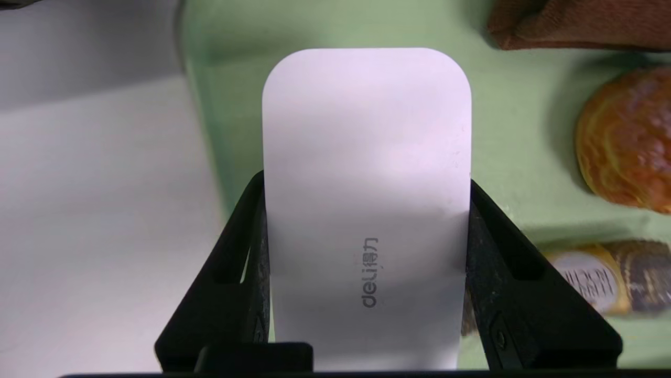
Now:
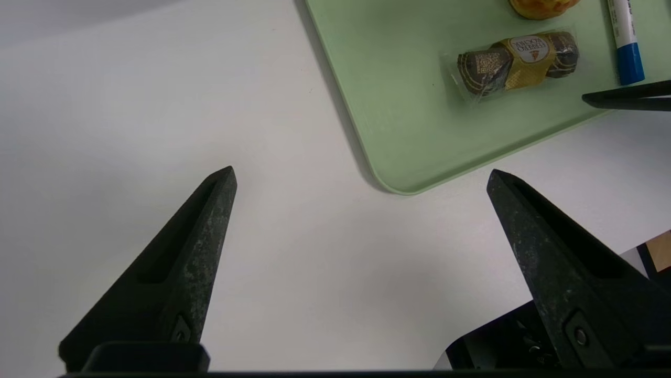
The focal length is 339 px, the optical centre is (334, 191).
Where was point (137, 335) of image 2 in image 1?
on the gripper
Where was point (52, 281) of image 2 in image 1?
out of view
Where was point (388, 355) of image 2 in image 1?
out of view
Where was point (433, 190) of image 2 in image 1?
out of view
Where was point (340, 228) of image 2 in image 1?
out of view
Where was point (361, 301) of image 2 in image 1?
out of view
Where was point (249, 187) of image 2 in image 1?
out of view
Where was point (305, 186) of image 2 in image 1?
out of view
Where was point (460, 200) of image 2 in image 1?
out of view
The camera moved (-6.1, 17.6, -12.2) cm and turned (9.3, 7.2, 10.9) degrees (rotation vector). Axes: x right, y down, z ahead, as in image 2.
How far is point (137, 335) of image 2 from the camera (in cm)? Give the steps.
Match in image 1: it moves with the camera, so can't triangulate
Depth by eye ≈ 6.4 cm
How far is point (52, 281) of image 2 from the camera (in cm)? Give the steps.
Match in image 1: out of view, so can't triangulate
Depth by eye ≈ 25.7 cm
